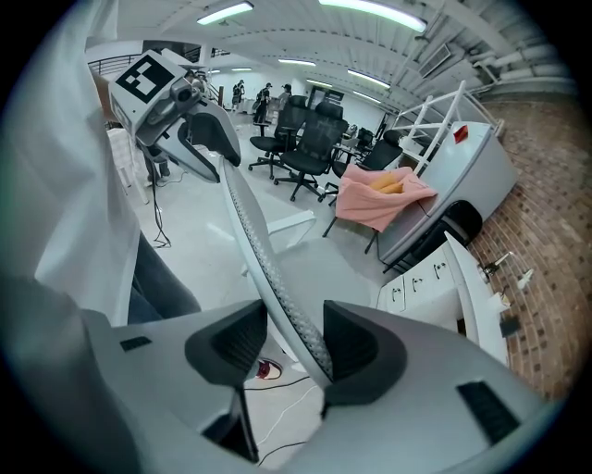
The distance from the spot at (351, 264) to the pink cloth @ (380, 195) is 0.675 m.
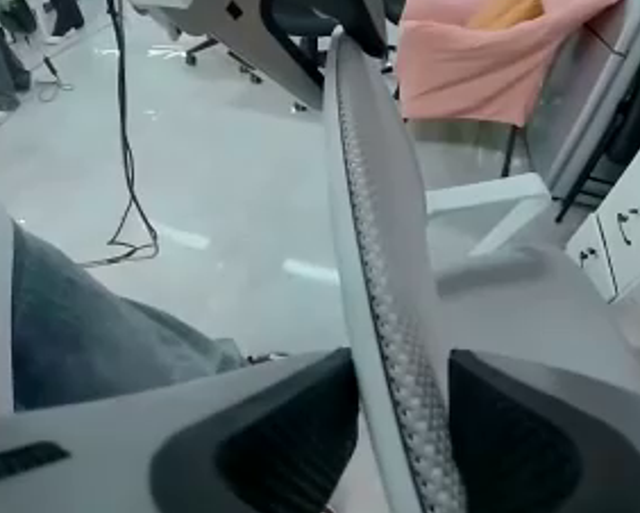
The distance from the backrest @ (375, 225) to the spot at (155, 234) is 1.268 m.
